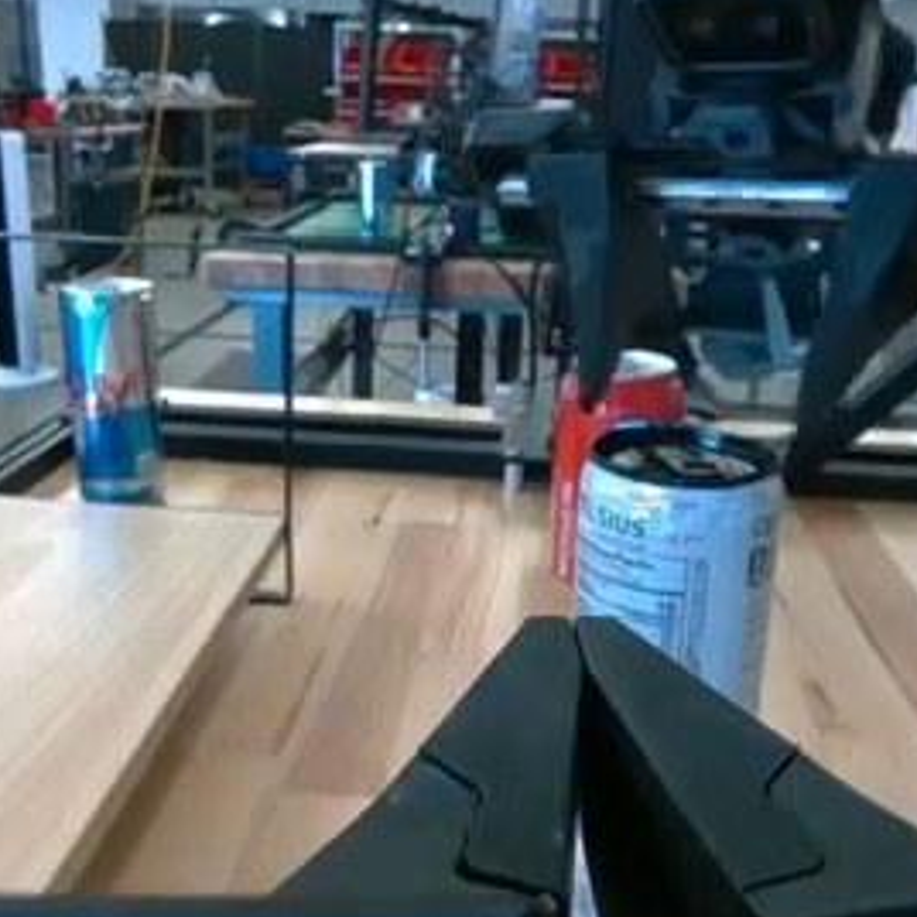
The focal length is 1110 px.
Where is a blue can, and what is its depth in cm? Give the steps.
Position in the image: (107, 309)
Edges: (72, 394), (154, 388)
Apparent size = √((154 - 72)² + (394 - 388)²) = 82 px
Actual size ≈ 4.9 cm
Depth = focal length · actual size / apparent size = 1110 · 4.9 / 82 = 66.3 cm
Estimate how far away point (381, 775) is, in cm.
43.5
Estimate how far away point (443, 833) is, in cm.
6.4
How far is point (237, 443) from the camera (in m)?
0.796
